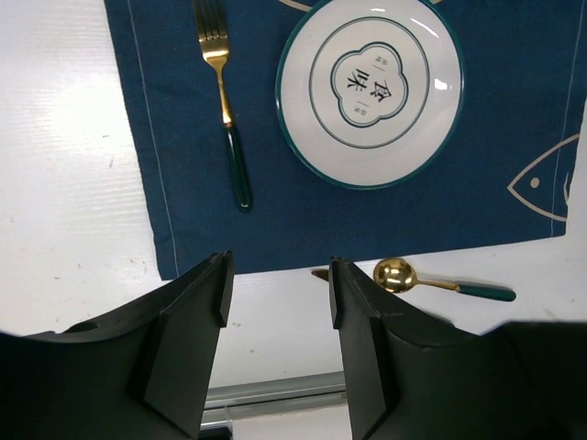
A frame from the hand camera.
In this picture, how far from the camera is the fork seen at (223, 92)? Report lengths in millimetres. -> 326 millimetres
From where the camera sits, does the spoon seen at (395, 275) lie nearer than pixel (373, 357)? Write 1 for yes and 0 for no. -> 0
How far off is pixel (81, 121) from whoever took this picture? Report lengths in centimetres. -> 32.0 centimetres
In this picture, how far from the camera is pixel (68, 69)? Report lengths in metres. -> 0.307 metres
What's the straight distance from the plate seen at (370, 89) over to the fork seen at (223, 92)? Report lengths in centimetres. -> 13.7 centimetres
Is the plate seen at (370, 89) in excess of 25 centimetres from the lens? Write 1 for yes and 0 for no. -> 1
